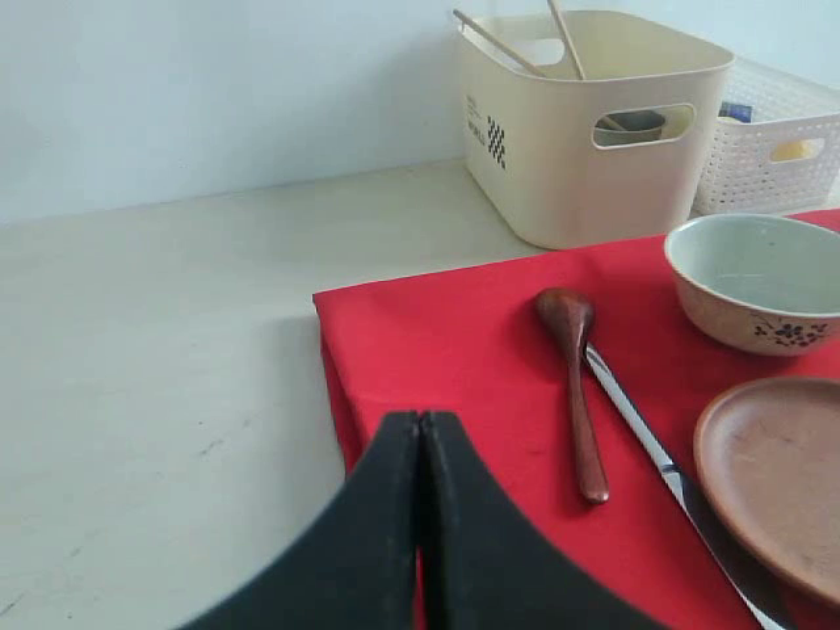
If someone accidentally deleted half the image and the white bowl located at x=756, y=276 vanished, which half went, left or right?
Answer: Right.
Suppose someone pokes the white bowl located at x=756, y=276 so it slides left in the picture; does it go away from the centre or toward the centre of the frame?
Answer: Toward the centre.
